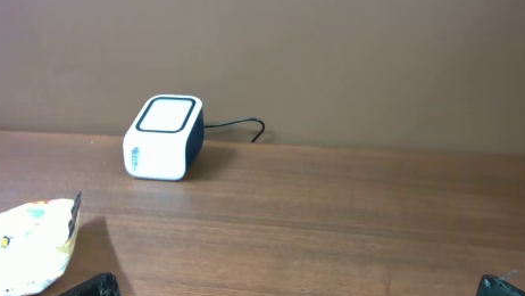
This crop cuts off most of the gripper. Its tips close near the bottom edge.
Prompt: Is the snack bag near (3, 257) sitting left or right of the fingertips? Reply in plain English.
Response: That's left.

Prompt: Question for the scene: gripper goes 3 inches ahead in its facing direction — is the snack bag near (3, 257) still beyond it? Write 1 for yes and 0 for no.
Response: 1

